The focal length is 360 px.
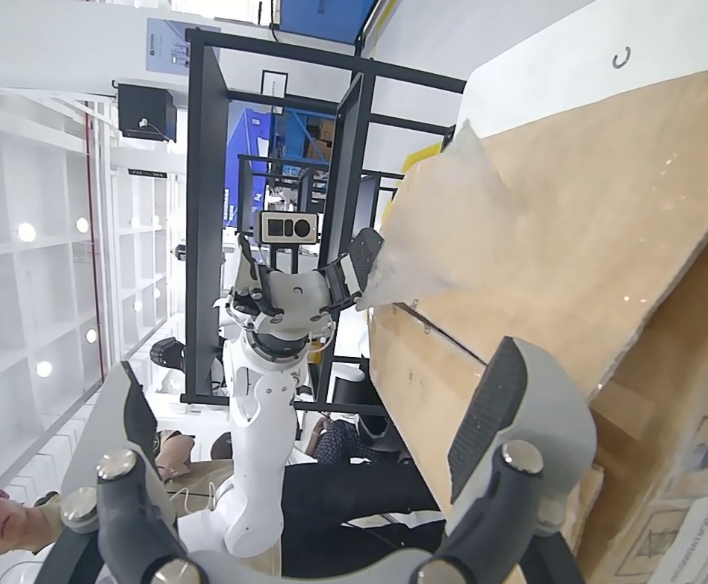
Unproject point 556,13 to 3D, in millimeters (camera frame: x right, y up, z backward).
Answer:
(700, 961, -1310)

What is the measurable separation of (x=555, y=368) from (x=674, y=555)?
0.394 ft

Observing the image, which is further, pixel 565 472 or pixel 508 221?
pixel 508 221

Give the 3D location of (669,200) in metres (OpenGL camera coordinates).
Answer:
(0.099, 0.028, -0.118)

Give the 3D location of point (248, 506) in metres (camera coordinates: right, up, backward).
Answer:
(-0.146, -0.298, -0.462)

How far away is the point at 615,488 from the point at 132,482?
15.6 centimetres

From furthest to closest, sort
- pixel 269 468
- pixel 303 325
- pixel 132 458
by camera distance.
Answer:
pixel 269 468 → pixel 303 325 → pixel 132 458

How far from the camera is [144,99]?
354.4cm

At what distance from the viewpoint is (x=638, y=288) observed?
12.1 cm

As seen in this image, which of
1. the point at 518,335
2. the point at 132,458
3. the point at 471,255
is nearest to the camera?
the point at 132,458

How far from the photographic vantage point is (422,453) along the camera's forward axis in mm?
262

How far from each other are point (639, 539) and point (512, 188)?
16.3cm

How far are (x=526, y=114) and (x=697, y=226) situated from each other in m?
0.44

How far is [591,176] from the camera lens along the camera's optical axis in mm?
152

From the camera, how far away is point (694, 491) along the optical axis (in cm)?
12.2

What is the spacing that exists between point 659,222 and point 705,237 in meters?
0.01

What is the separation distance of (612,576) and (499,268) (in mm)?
138

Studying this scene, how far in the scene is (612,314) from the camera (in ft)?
0.42

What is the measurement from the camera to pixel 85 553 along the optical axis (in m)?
0.06

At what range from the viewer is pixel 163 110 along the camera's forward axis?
11.835ft

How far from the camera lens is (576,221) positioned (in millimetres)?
154

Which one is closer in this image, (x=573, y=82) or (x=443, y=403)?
(x=443, y=403)

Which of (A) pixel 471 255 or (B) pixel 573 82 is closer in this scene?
(A) pixel 471 255
